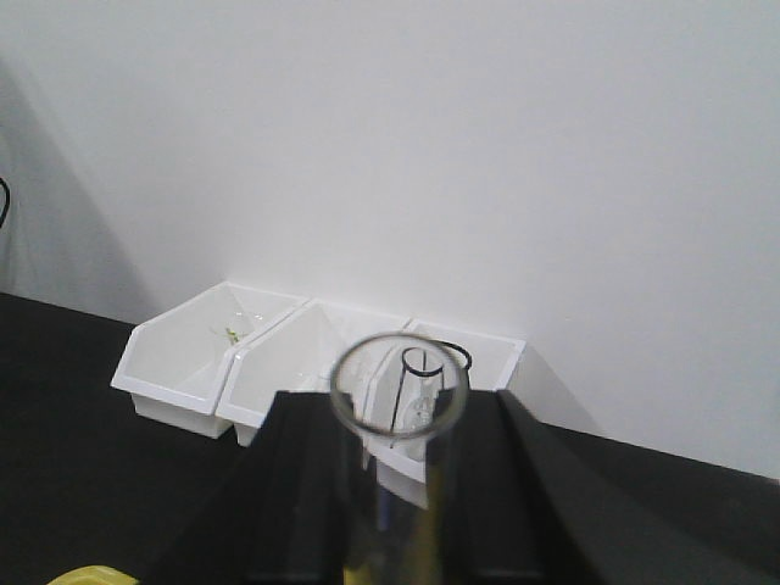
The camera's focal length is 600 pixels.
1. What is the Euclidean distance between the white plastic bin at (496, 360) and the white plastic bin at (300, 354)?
27.3 centimetres
